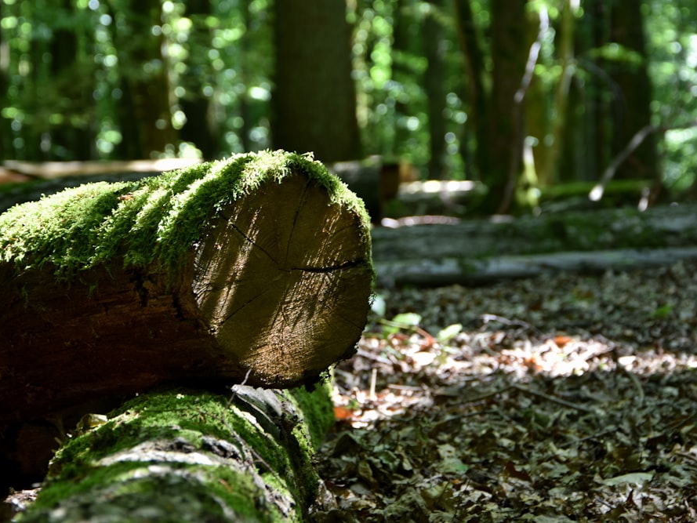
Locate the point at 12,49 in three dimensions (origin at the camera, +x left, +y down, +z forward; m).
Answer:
(9.44, -5.98, 20.39)

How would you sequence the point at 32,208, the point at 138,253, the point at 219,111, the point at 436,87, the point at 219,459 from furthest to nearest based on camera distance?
the point at 219,111 → the point at 436,87 → the point at 32,208 → the point at 138,253 → the point at 219,459

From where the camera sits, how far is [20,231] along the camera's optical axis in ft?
9.14

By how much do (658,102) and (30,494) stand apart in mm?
24693

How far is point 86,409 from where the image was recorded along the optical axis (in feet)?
9.97

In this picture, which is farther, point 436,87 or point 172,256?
point 436,87

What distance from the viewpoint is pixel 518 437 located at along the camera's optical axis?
3735mm

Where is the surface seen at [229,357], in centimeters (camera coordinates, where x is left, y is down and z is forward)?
(43, 35, 262)

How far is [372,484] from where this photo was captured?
3.17 m

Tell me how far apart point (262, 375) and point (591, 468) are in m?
1.62

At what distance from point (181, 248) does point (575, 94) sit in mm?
17498

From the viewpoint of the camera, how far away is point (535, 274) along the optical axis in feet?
23.0

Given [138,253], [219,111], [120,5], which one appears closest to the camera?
[138,253]

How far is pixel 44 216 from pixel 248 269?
36.0 inches

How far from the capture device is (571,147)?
17624mm

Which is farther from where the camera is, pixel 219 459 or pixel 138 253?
pixel 138 253

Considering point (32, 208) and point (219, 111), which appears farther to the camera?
point (219, 111)

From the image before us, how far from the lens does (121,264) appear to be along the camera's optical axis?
254cm

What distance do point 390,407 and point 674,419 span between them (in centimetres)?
153

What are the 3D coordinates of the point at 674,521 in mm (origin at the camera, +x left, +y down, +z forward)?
(-1236, 984, 2731)

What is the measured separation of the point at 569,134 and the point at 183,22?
931cm

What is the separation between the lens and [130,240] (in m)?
2.57

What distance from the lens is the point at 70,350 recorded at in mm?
2704
